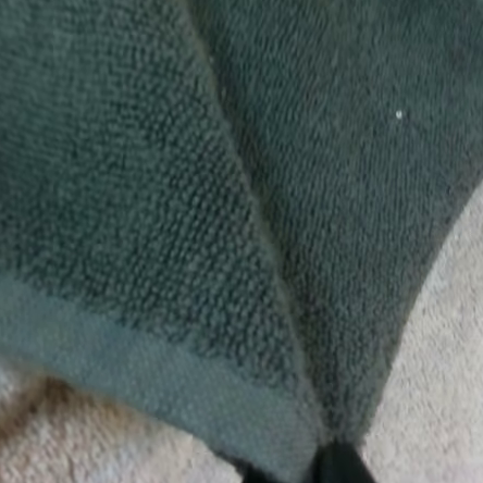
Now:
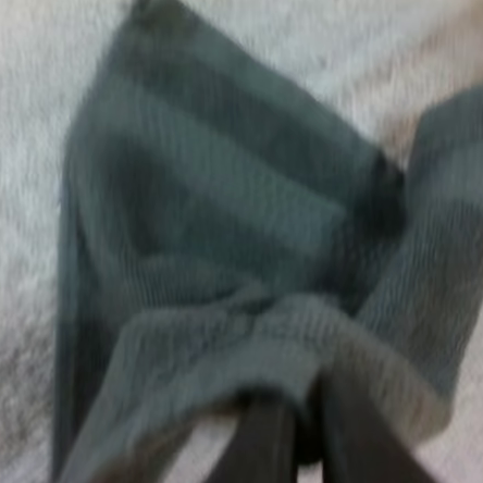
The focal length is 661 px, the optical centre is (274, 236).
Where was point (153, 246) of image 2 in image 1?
out of view
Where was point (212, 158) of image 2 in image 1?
out of view
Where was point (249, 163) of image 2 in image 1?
out of view
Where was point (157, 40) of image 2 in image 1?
out of view
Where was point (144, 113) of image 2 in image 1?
out of view
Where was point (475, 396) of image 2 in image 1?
out of view
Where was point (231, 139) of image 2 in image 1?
out of view
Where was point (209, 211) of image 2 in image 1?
out of view
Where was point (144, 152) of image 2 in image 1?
out of view
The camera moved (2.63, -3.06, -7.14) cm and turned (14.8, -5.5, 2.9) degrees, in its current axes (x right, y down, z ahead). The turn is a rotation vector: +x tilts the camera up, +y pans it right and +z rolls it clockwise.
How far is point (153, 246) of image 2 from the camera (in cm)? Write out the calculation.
Match in image 1: out of view, so can't triangulate
Depth by eye ≈ 18.1 cm
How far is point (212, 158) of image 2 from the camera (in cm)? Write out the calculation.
Match in image 1: out of view, so can't triangulate
Depth by eye ≈ 19.0 cm
